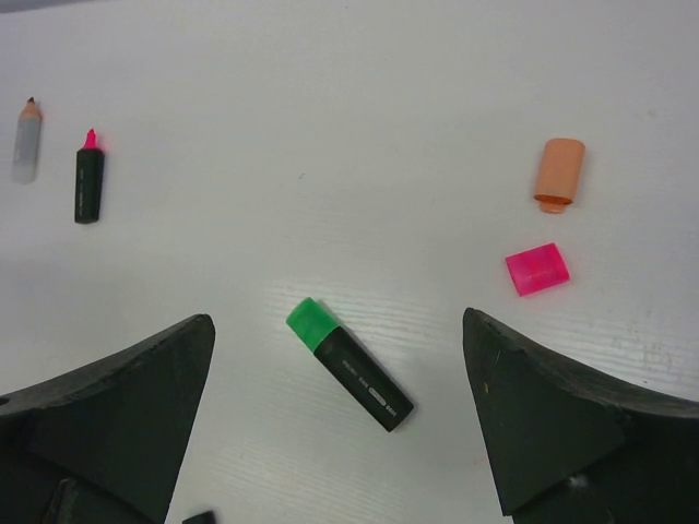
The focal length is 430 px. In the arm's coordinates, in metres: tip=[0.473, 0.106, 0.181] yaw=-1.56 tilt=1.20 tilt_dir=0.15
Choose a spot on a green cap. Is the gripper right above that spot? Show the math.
Green cap: at (314, 322)
Spot straight below the gripper: (422, 358)
Gap right in the image ≈ -0.071 m
Gap up in the image ≈ 0.026 m
Image right, in the arm's axes = (cos(yaw), sin(yaw)) = (cos(-1.56), sin(-1.56)) = (0.011, -1.000)
Image up, in the arm's axes = (-sin(yaw), cos(yaw)) = (1.000, 0.011)
Move = gap right * image right + gap up * image up = -0.071 * (0.011, -1.000) + 0.026 * (1.000, 0.011) = (0.025, 0.071) m
New position = tip + move = (0.473, 0.106) + (0.025, 0.071) = (0.498, 0.177) m
Length of the move = sqrt(0.025^2 + 0.071^2) = 0.075 m
Lined up (within 0.02 m)? 0.075 >= 0.02, so no
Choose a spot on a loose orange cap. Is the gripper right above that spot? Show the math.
Loose orange cap: at (560, 171)
Spot straight below the gripper: (422, 358)
Gap right in the image ≈ 0.096 m
Gap up in the image ≈ 0.104 m
Image right, in the arm's axes = (cos(yaw), sin(yaw)) = (cos(-1.56), sin(-1.56)) = (0.011, -1.000)
Image up, in the arm's axes = (-sin(yaw), cos(yaw)) = (1.000, 0.011)
Move = gap right * image right + gap up * image up = 0.096 * (0.011, -1.000) + 0.104 * (1.000, 0.011) = (0.105, -0.095) m
New position = tip + move = (0.473, 0.106) + (0.105, -0.095) = (0.578, 0.011) m
Length of the move = sqrt(0.105^2 + (-0.095)^2) = 0.142 m
Lined up (within 0.02 m)? 0.142 >= 0.02, so no
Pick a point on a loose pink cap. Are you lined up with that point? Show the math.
Loose pink cap: at (535, 269)
Spot straight below the gripper: (422, 358)
Gap right in the image ≈ 0.075 m
Gap up in the image ≈ 0.048 m
Image right, in the arm's axes = (cos(yaw), sin(yaw)) = (cos(-1.56), sin(-1.56)) = (0.011, -1.000)
Image up, in the arm's axes = (-sin(yaw), cos(yaw)) = (1.000, 0.011)
Move = gap right * image right + gap up * image up = 0.075 * (0.011, -1.000) + 0.048 * (1.000, 0.011) = (0.049, -0.074) m
New position = tip + move = (0.473, 0.106) + (0.049, -0.074) = (0.522, 0.032) m
Length of the move = sqrt(0.049^2 + (-0.074)^2) = 0.089 m
Lined up (within 0.02 m)? 0.089 >= 0.02, so no
